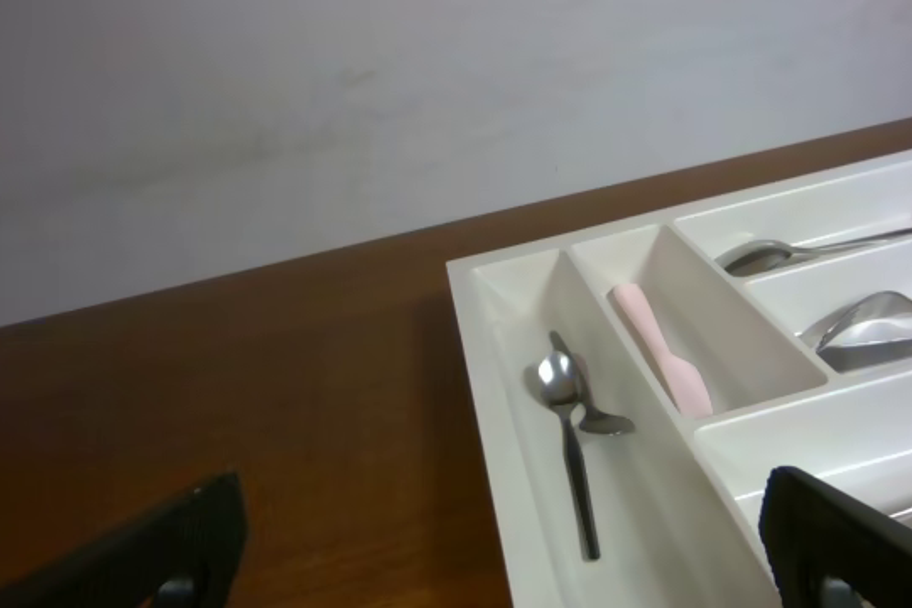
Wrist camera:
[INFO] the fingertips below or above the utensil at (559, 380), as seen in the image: below
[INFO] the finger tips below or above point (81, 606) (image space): above
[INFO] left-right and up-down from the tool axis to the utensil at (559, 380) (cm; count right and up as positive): 3, -12
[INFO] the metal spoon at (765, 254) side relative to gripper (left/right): right
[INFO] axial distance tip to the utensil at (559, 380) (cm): 22
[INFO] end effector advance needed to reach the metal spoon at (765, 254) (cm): 34
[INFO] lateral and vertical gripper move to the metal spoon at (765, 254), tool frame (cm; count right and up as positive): 21, -8
